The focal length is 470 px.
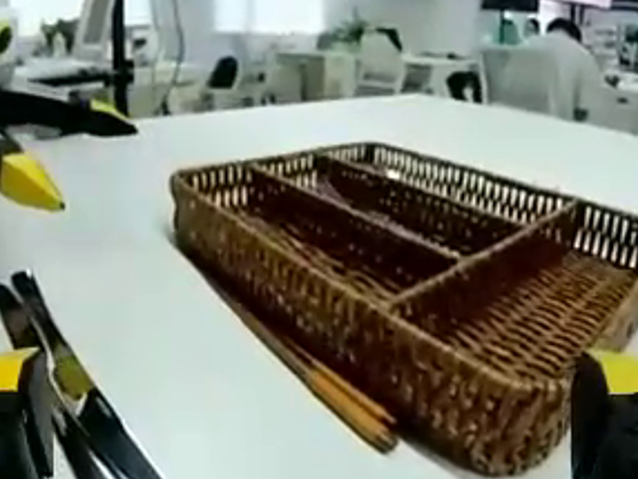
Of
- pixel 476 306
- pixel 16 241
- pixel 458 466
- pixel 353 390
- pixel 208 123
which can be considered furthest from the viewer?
pixel 208 123

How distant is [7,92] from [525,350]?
43.1 cm

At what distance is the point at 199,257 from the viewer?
37.4cm

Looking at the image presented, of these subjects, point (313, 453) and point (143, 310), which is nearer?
point (313, 453)

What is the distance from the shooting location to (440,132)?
861 mm

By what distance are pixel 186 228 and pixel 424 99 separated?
3.499ft

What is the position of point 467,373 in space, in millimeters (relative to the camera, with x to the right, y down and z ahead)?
(62, 58, 187)

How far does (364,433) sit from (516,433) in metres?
0.073

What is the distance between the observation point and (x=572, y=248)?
1.250 ft

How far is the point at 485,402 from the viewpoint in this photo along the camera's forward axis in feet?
0.599

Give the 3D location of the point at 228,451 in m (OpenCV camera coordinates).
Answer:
(-0.040, 0.101, 0.203)

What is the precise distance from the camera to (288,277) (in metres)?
0.273

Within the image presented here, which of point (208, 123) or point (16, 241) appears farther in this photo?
point (208, 123)

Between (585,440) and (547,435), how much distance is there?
0.110 metres

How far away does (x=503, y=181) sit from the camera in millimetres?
418

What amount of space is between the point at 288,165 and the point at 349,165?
0.061 meters

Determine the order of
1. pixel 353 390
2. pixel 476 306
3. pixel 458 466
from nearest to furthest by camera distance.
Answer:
1. pixel 458 466
2. pixel 353 390
3. pixel 476 306

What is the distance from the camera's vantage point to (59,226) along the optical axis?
42.7 centimetres

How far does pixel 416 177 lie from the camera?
49.4 centimetres

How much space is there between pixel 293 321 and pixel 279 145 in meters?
0.503

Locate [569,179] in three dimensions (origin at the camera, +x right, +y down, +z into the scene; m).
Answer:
(0.367, -0.076, 0.618)

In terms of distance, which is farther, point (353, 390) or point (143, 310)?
point (143, 310)

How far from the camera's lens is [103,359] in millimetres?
253
